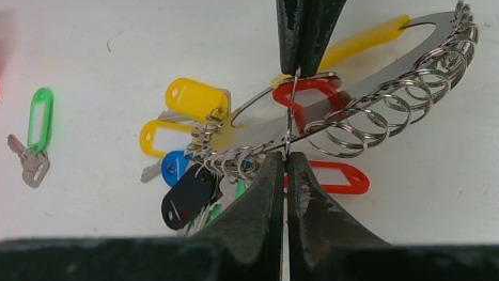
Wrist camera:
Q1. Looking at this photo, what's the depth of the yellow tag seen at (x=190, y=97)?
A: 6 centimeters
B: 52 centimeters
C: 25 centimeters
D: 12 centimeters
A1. C

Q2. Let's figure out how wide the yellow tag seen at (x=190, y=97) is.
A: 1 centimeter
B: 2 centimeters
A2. B

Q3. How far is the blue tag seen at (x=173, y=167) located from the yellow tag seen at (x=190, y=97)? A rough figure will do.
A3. 4 centimeters

